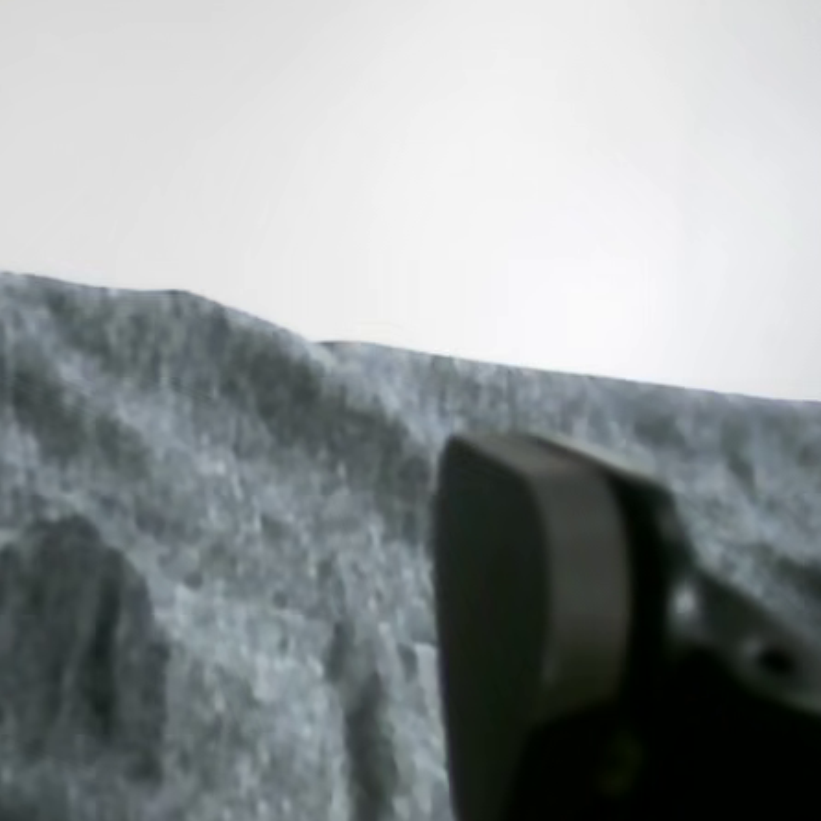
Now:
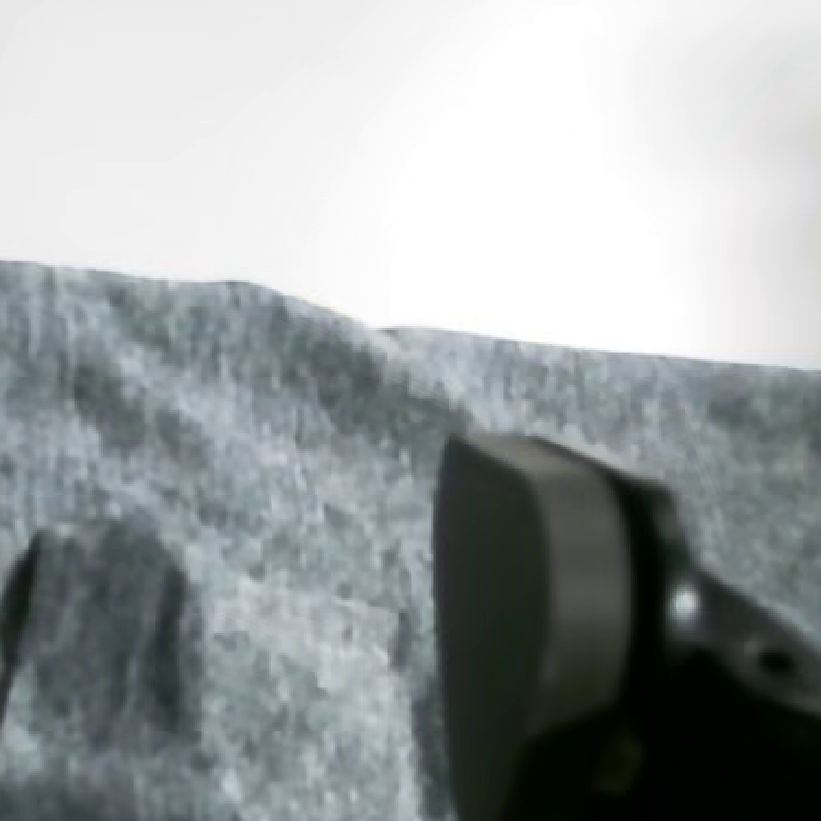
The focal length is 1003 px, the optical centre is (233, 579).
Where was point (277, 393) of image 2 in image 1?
[216, 403]
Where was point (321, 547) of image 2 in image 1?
[257, 557]
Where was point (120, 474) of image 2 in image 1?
[58, 481]
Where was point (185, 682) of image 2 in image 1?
[120, 691]
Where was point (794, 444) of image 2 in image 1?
[713, 464]
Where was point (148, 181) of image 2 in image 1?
[91, 188]
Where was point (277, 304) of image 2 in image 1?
[216, 315]
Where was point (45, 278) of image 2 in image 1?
out of view
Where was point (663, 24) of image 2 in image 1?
[601, 51]
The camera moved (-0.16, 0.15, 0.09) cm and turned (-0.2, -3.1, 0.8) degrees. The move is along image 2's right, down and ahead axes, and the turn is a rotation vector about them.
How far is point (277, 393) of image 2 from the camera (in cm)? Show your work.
In image 1: (216, 403)
Lens distortion: small
Without the rotation = (216, 403) rotated by (0.2, 3.1, -0.8) degrees = (268, 399)
Disparity in x = 268 - 277 = -9 px, too small to triangulate
Estimated depth ≈ 21.3 cm
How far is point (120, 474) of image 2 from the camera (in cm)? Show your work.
In image 1: (58, 481)
Lens distortion: small
Without the rotation = (58, 481) rotated by (0.2, 3.1, -0.8) degrees = (112, 480)
Disparity in x = 112 - 120 = -8 px, too small to triangulate
Estimated depth ≈ 19.8 cm
